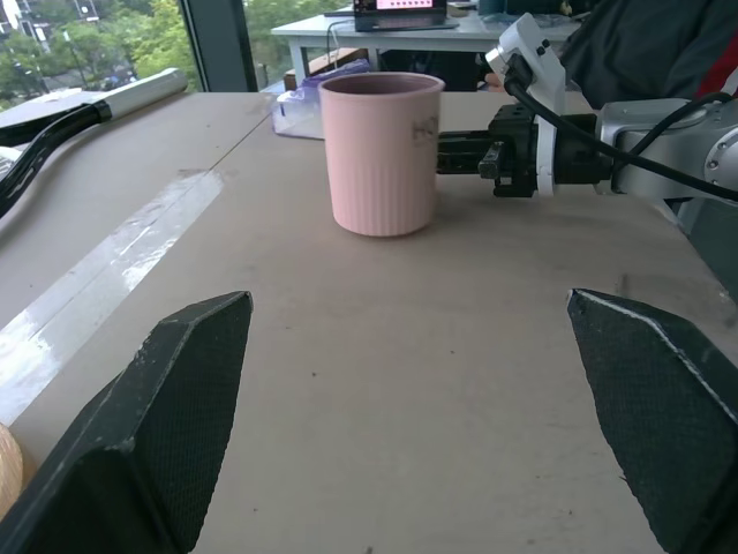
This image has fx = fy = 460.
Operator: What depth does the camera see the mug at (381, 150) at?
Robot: Roughly 11.1 inches
